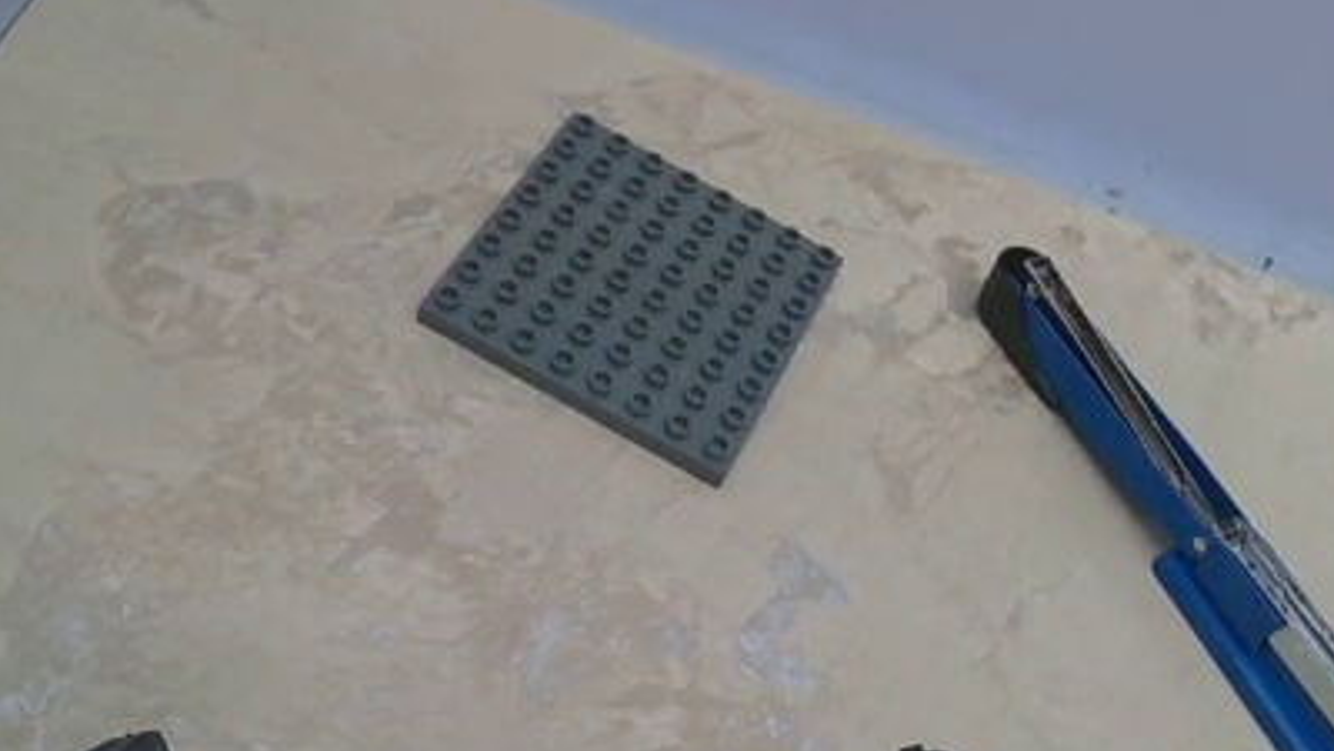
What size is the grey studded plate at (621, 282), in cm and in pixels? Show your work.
Actual size ≈ 12.6 cm
Edges: (494, 214), (783, 373)
Size in the image = √((783 − 494)² + (373 − 214)²) = 330 px
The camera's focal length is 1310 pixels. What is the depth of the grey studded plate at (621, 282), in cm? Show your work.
Depth = focal length × actual size / size in the image = 1310 × 12.6 / 330 = 50.0 cm
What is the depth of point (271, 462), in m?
0.437
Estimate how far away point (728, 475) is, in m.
0.478
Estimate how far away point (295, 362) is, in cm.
45.7
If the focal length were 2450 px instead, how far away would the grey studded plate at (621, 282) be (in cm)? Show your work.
Depth = focal length × actual size / size in the image = 2450 × 12.6 / 330 = 93.5 cm
